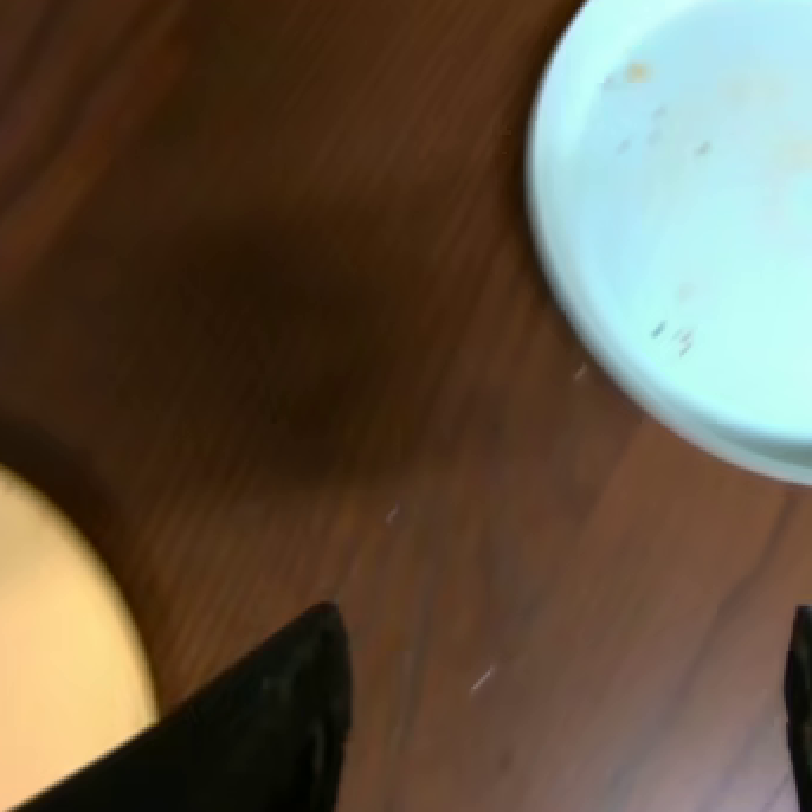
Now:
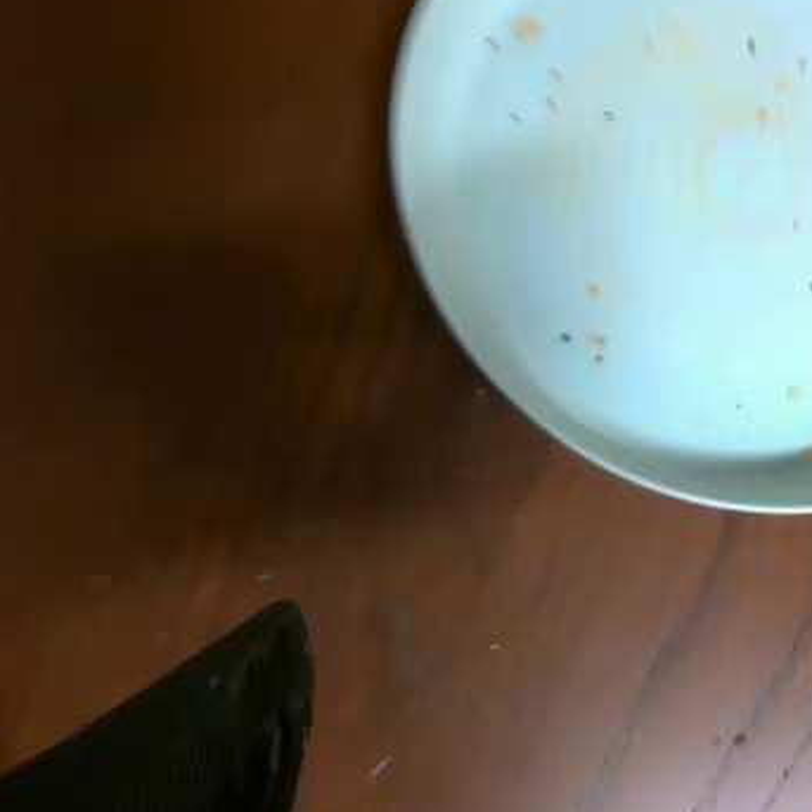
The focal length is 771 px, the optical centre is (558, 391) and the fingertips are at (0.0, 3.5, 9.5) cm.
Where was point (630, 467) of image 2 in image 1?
[709, 442]
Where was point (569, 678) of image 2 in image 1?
[645, 620]
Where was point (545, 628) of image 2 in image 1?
[628, 574]
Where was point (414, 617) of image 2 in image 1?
[518, 557]
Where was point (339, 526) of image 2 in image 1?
[459, 474]
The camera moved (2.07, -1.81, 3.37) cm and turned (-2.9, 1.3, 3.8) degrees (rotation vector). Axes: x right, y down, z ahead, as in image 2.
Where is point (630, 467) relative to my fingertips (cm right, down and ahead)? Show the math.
Same point in image 1: (709, 442)
Lens distortion: small
Corrected for the turn = (709, 442) rotated by (2.9, -1.3, -3.8) degrees = (692, 393)
Shift in y = 393 - 467 = -74 px
Pixels from centre = 393 - 391 = 2 px
Depth = (focal length · move down - pixels from centre · move ahead) / shift = (771 · (-1.81) - 2 · 3.37) / (-74) = (-1395.51 - 6.74) / (-74) = -1402.25 / (-74) = 18.9 cm
Right of the camera = (x - centre x) · depth / focal length = (630 - 558) · 18.9 / 771 = 1.8 cm
Down from the camera = (y - centre y) · depth / focal length = (467 - 391) · 18.9 / 771 = 1.9 cm
From the fingertips = (right, down, depth) - fingertips = (1.8, 1.9, 18.9) - (0.0, 3.5, 9.5) = (1.8, -1.6, 9.4) cm
If I closed now, would that point be between the fingertips? no
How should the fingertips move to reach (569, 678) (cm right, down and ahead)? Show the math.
Same point in image 1: (645, 620)
Lens distortion: small
Corrected for the turn = (645, 620) rotated by (2.9, -1.3, -3.8) degrees = (640, 572)
Shift in y = 572 - 678 = -106 px
Pixels from centre = 572 - 391 = 181 px
Depth = (focal length · move down - pixels from centre · move ahead) / shift = (771 · (-1.81) - 181 · 3.37) / (-106) = (-1395.51 - 609.97) / (-106) = -2005.48 / (-106) = 18.9 cm
Right of the camera = (x - centre x) · depth / focal length = (569 - 558) · 18.9 / 771 = 0.3 cm
Down from the camera = (y - centre y) · depth / focal length = (678 - 391) · 18.9 / 771 = 7.0 cm
From the fingertips = (right, down, depth) - fingertips = (0.3, 7.0, 18.9) - (0.0, 3.5, 9.5) = (0.3, 3.5, 9.4) cm
If I closed now, would that point be between the fingertips? no
